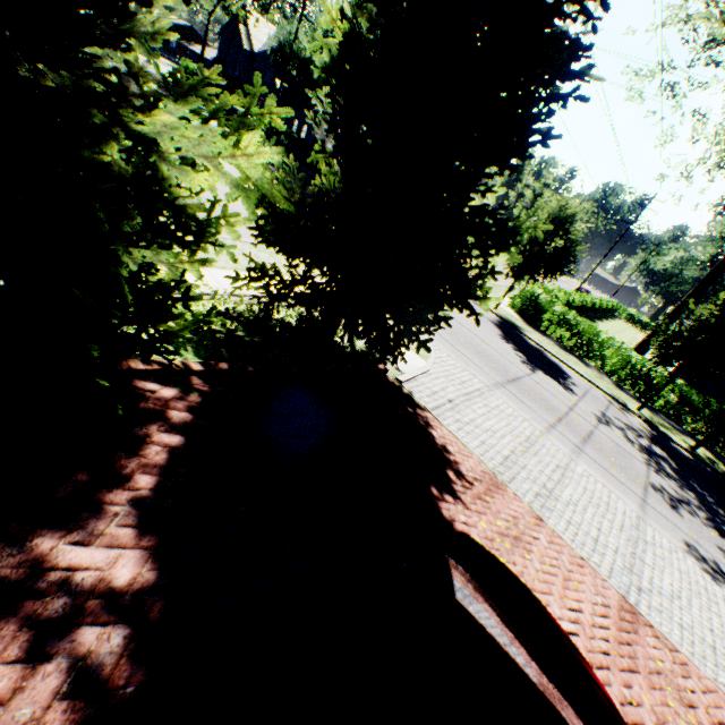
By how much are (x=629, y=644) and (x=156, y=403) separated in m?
6.99

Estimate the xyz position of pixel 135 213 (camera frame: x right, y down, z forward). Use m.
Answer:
(-1.24, -0.81, 1.98)

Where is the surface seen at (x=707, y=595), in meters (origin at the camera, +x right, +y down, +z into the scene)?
(6.78, 4.58, 7.13)

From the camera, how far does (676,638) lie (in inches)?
231

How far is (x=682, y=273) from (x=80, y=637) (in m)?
97.9

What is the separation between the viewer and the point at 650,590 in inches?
256

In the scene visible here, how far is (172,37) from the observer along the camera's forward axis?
341 centimetres

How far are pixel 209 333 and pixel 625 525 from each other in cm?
918

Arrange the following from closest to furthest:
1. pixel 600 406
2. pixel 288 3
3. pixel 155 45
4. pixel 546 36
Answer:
pixel 155 45 < pixel 546 36 < pixel 600 406 < pixel 288 3

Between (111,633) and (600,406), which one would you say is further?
(600,406)

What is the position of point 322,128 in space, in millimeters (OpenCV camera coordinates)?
(-722, -4200, 6508)

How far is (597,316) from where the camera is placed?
45.7 metres

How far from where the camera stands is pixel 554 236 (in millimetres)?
17531

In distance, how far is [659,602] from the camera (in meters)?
6.36

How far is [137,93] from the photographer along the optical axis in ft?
9.86

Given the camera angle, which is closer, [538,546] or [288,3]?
[538,546]

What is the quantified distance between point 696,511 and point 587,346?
1069 cm

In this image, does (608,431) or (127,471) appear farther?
(608,431)

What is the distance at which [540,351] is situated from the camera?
1731 centimetres

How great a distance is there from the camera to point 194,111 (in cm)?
331

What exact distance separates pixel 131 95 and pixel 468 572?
462 cm

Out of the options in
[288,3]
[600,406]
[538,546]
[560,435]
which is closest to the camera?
[538,546]

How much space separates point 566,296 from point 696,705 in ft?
89.6
